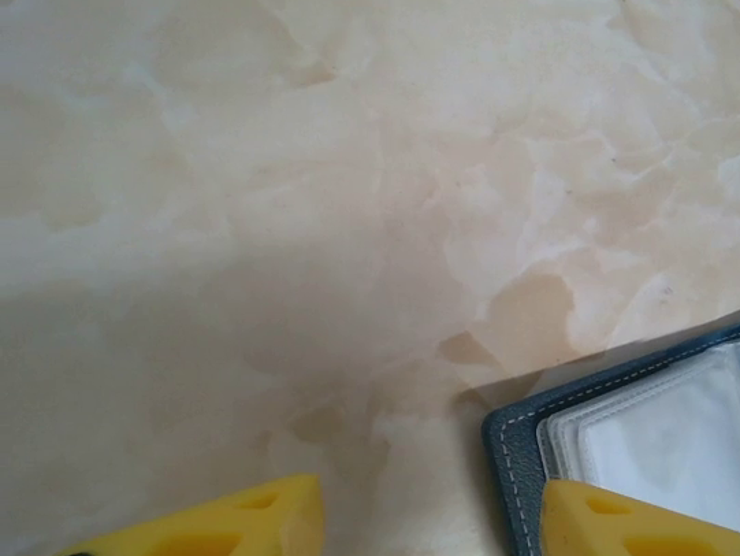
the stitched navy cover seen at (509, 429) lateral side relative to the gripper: right
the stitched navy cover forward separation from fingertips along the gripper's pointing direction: 2.7 centimeters
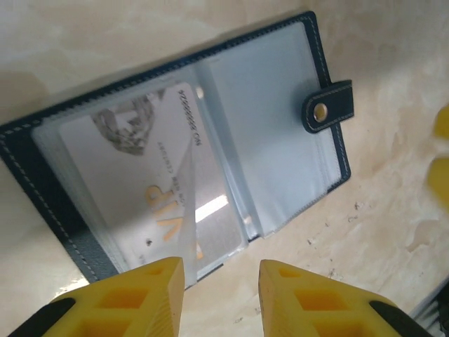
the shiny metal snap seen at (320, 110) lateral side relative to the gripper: right
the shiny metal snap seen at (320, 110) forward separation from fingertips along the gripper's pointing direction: 7.3 centimeters
